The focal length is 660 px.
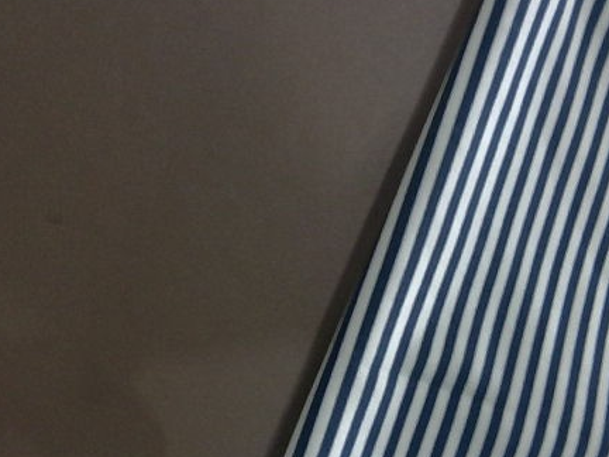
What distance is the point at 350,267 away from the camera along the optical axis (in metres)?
0.183

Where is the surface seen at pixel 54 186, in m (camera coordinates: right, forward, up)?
(-0.063, 0.171, 0.010)

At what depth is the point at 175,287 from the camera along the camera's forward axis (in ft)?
0.579

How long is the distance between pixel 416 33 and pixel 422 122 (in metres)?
0.025

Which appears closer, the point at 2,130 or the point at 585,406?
the point at 2,130

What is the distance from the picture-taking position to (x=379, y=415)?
0.185 m

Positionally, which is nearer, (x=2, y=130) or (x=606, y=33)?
(x=2, y=130)

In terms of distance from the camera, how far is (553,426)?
0.192m

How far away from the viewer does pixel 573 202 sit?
0.626 feet

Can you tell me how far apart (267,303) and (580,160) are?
10.1 cm

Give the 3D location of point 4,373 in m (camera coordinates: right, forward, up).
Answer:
(-0.076, 0.172, -0.037)

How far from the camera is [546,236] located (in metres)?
0.190

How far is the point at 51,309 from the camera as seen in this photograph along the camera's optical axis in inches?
6.79

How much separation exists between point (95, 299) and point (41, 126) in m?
0.046

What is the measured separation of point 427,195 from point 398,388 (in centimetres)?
5.6

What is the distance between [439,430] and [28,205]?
0.419 feet

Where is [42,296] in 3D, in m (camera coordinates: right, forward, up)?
(-0.067, 0.172, -0.018)

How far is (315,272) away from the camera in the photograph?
0.595ft

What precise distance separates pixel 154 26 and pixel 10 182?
54 millimetres

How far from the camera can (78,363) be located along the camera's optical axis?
0.571 feet
